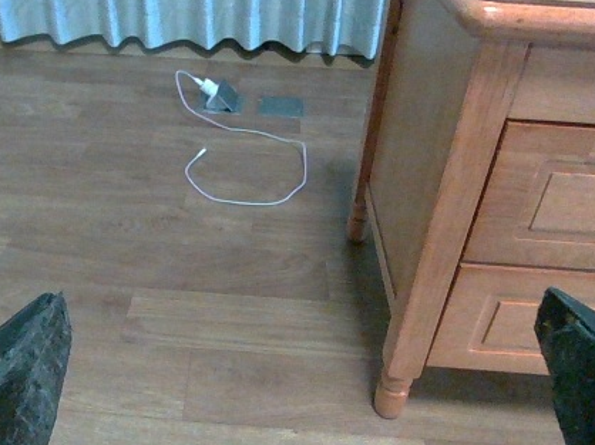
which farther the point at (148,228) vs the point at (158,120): the point at (158,120)
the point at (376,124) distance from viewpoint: 86.6cm
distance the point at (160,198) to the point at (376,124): 43.9cm
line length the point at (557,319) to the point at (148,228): 94.2cm
